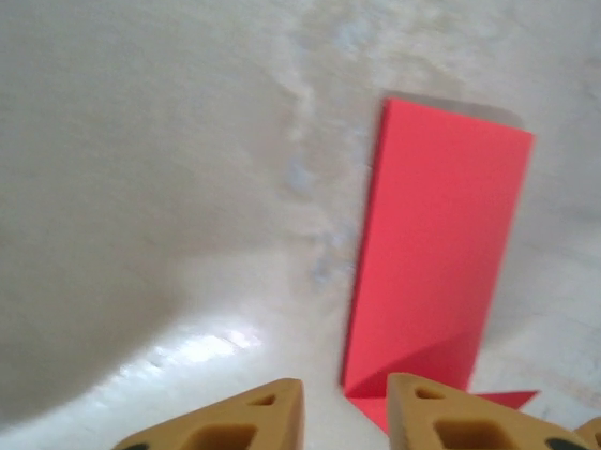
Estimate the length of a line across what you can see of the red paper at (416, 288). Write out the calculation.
Physical span ≈ 12.7 cm
Opposite edges: (382, 427), (461, 114)
Span in pixels = √((461 - 382)² + (427 - 114)²) = 323 px
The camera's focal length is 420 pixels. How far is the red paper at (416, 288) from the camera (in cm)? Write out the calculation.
Distance = focal length · physical span / span in pixels = 420 · 12.7 / 323 = 16.5 cm
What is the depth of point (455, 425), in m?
0.072
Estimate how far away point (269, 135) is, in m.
0.105
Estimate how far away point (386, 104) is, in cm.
12.9
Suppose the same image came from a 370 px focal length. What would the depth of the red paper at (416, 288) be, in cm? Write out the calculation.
Distance = focal length · physical span / span in pixels = 370 · 12.7 / 323 = 14.5 cm
